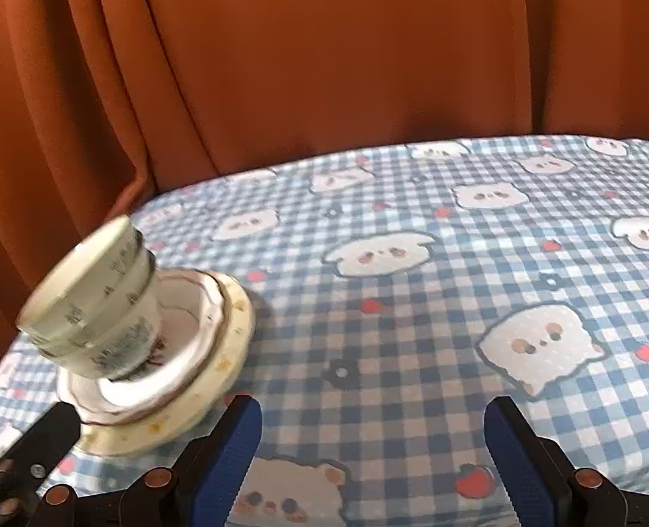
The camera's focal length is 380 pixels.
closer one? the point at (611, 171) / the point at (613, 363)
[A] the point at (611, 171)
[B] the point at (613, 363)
[B] the point at (613, 363)
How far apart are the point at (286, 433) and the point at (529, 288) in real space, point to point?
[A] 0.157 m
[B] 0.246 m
[B] 0.246 m
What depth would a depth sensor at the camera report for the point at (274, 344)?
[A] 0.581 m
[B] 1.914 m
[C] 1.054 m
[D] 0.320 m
[D] 0.320 m
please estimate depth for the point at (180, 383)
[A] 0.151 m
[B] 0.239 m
[B] 0.239 m
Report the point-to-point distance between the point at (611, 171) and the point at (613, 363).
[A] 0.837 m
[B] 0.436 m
[B] 0.436 m
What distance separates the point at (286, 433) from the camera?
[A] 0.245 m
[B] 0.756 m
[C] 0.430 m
[A] 0.245 m
